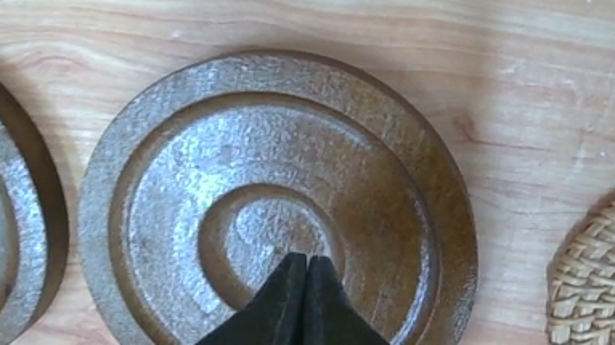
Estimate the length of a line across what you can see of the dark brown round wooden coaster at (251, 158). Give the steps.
Actual size ≈ 10.8 cm
Edges: (79, 210), (471, 214)
Apparent size = √((471 − 79)² + (214 − 210)²) = 392 px
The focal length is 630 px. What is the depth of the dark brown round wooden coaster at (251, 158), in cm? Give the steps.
Depth = focal length × actual size ÷ apparent size = 630 × 10.8 ÷ 392 = 17.4 cm
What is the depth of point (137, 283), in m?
0.18
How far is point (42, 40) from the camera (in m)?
0.17
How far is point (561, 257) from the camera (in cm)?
16.2
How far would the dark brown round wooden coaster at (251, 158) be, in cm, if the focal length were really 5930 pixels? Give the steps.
Depth = focal length × actual size ÷ apparent size = 5930 × 10.8 ÷ 392 = 163.4 cm
